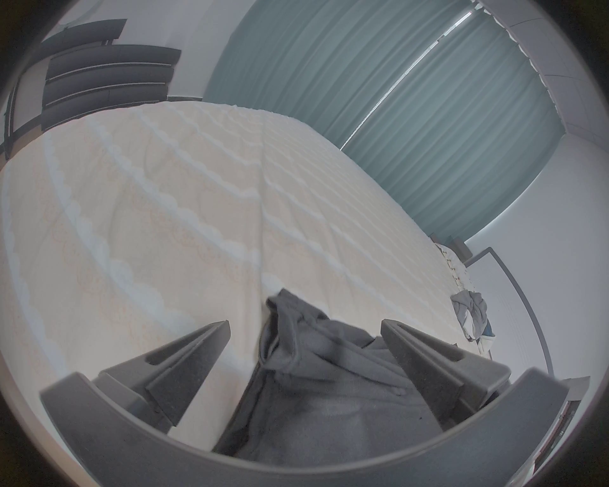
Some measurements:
[INFO] point (182, 173) z-depth: 16 centimetres
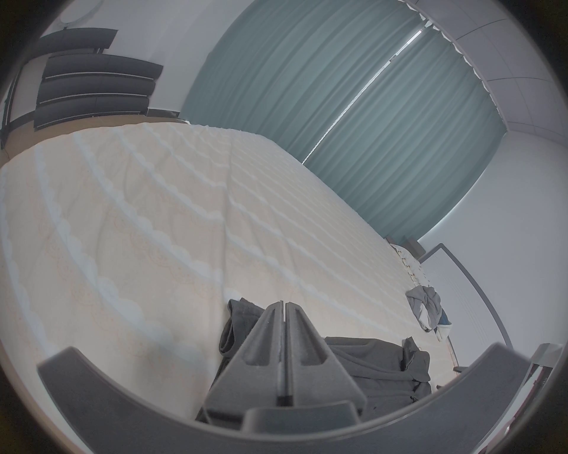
[INFO] point (406, 238) z-depth: 163 centimetres
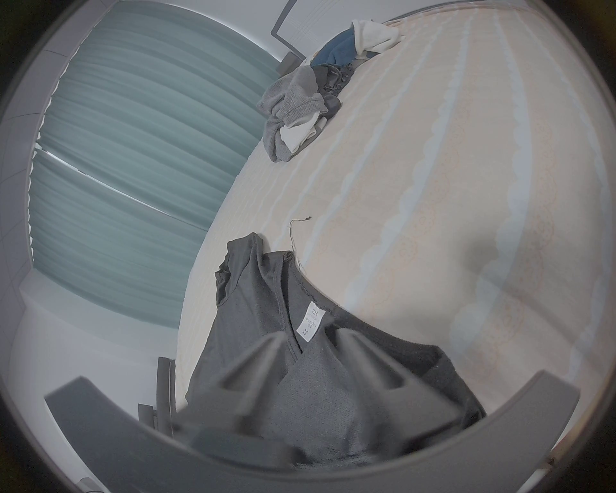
[INFO] point (184, 206) z-depth: 132 centimetres
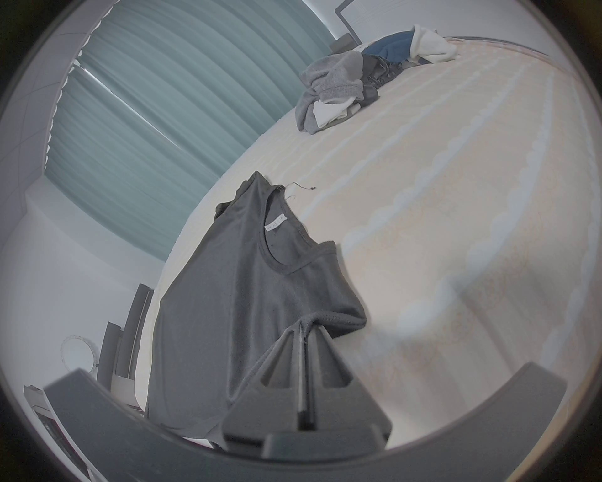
[INFO] point (374, 312) z-depth: 10 centimetres
